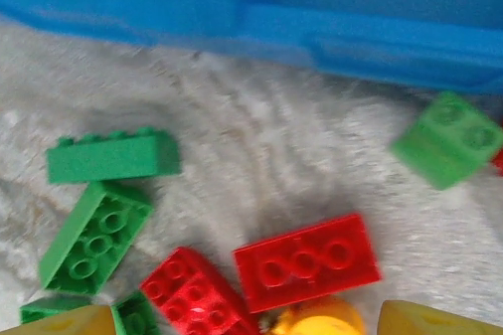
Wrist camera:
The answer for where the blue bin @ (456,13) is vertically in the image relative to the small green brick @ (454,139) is up.
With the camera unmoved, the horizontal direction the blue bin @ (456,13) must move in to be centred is left.
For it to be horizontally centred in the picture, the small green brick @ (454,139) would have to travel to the left.
